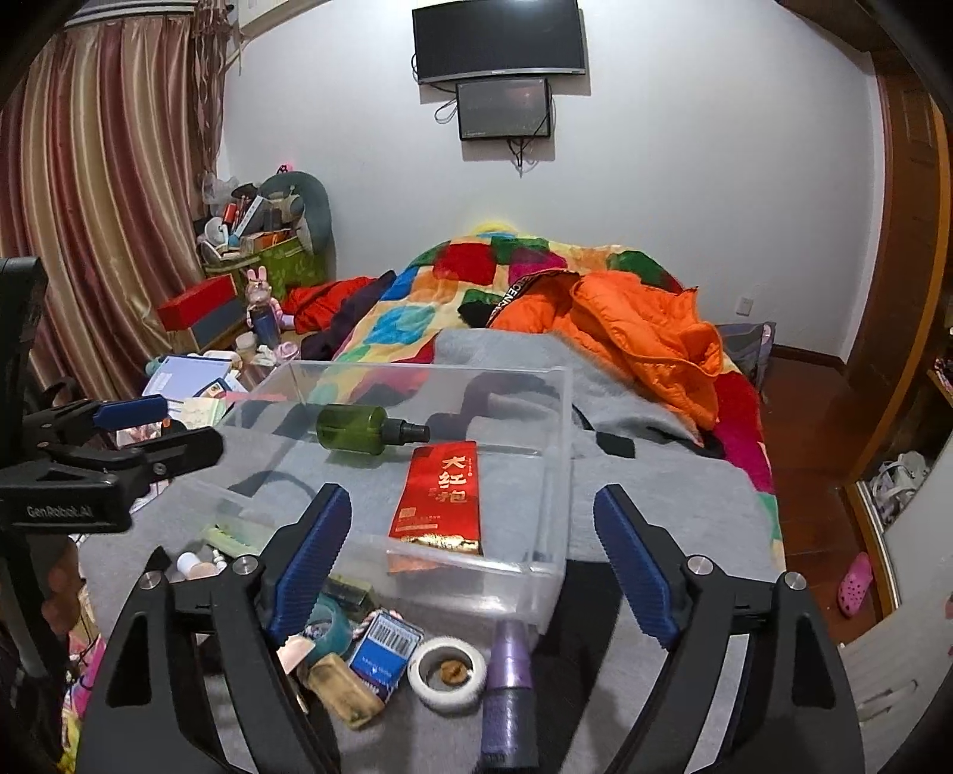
Which direction, left or right, in the image should the green plastic spray bottle near 358,428 be carried to place it onto the purple tube?
A) right
B) left
Answer:
A
If the purple tube were moved to exactly where the red foil tea packet near 438,498 is, would it look smaller in the photo?
A) no
B) yes
Answer:
B
Would pushing the green plastic spray bottle near 358,428 to the right, as seen from the camera, move it toward the purple tube?
A) yes
B) no
Answer:
A
If a ripple spread out evenly in all directions from the camera, which object would it pass first, the white tape roll or the red foil tea packet near 438,498?
A) the white tape roll
B) the red foil tea packet
Answer:
A
If this photo were rotated 180 degrees, which would then sit nearer the top edge, the purple tube or the green plastic spray bottle near 358,428?
A) the purple tube
B) the green plastic spray bottle
Answer:
A
